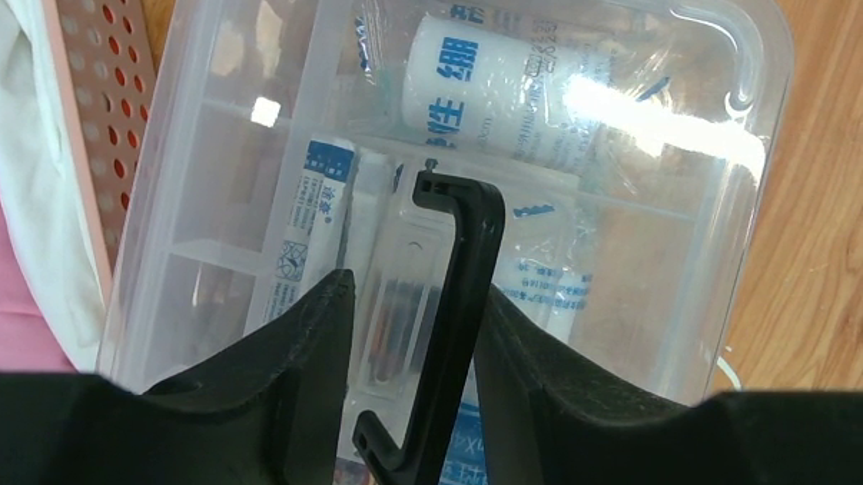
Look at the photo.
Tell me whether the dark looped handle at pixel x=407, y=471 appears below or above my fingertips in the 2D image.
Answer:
below
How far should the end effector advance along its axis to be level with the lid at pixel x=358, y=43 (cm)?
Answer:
5.7 cm
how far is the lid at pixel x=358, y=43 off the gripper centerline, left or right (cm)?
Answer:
left: 1.6 cm
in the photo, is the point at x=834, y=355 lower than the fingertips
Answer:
yes
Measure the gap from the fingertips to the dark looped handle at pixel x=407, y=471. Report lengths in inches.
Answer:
1.8 in
